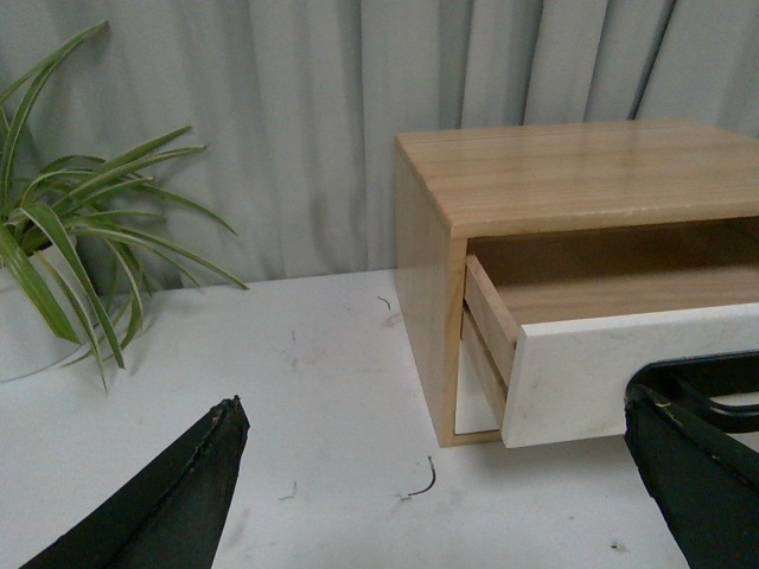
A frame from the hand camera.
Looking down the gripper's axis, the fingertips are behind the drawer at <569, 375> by 102 millimeters.
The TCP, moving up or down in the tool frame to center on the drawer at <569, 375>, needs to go 81 millimeters down.
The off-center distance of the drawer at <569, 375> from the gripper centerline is 84 millimeters right.
